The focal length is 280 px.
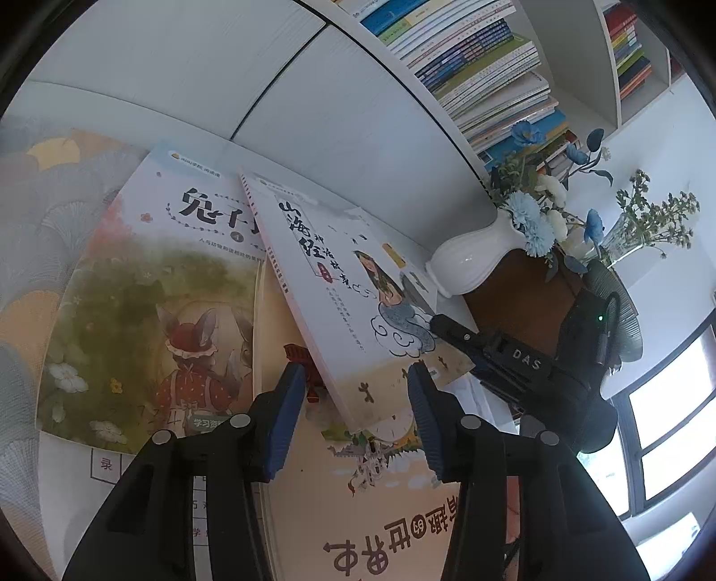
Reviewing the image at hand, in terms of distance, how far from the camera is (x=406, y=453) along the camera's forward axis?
14.3 centimetres

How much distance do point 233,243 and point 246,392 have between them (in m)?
0.10

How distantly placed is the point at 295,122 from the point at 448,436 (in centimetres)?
31.5

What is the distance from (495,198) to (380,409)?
406 mm

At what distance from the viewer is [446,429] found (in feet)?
0.26

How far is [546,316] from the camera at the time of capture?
1.416 feet

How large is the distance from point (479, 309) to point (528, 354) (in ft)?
1.31

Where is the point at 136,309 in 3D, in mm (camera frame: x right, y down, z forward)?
(-98, 6, 94)

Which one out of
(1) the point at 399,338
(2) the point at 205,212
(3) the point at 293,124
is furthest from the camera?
(3) the point at 293,124

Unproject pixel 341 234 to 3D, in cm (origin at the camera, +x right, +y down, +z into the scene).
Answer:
(-1.4, -6.0, 26.0)

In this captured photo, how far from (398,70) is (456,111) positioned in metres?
0.15

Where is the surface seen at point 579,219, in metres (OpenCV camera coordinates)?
(0.392, -0.137, 0.348)

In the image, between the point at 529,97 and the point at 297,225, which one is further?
the point at 529,97

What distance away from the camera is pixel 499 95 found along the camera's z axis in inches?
11.83

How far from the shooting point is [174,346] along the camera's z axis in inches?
3.95

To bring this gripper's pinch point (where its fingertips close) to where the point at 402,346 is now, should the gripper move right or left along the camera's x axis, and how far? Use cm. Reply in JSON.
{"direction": "right", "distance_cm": 3.3}

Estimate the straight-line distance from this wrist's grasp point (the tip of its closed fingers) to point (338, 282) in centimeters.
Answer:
7.5

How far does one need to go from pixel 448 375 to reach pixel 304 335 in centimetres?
12.5

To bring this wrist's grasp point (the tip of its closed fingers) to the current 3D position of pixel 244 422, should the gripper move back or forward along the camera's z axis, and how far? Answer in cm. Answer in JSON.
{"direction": "back", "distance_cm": 5.4}

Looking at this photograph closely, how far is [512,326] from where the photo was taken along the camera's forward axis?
479 mm

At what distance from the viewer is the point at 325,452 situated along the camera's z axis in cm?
10.9

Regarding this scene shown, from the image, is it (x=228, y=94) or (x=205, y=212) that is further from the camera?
(x=228, y=94)

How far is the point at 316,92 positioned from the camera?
0.23 metres

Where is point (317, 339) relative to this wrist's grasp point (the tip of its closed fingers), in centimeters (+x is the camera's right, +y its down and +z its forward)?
(-1.9, -1.4, 0.5)

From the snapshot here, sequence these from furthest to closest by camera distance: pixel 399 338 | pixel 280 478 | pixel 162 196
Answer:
pixel 399 338 → pixel 162 196 → pixel 280 478

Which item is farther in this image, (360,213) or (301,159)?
(360,213)

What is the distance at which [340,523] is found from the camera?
0.09 m
